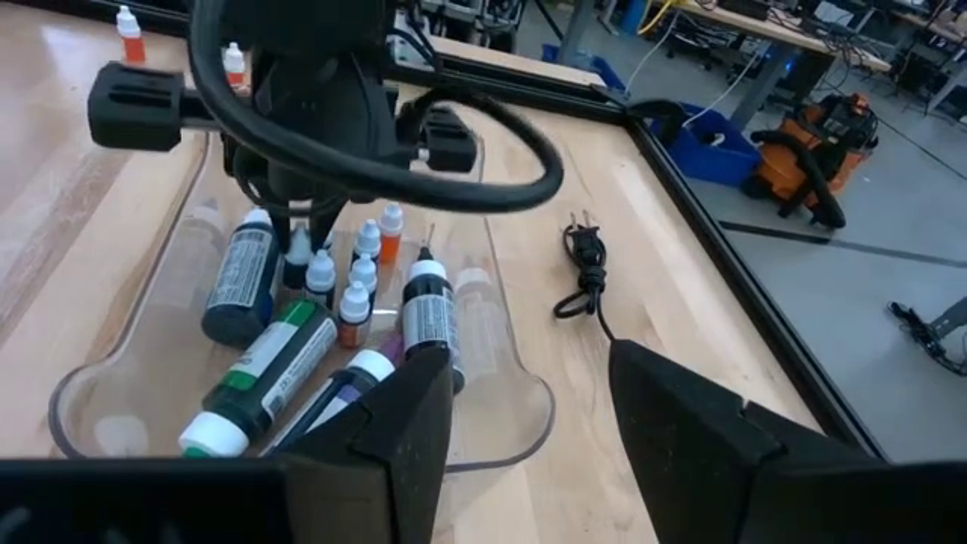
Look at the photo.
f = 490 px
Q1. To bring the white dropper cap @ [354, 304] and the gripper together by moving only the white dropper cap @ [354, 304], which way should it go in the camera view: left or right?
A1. right

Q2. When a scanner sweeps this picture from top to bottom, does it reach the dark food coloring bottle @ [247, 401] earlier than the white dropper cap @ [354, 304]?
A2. no

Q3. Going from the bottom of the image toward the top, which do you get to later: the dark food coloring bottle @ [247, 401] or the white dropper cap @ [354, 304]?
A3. the white dropper cap

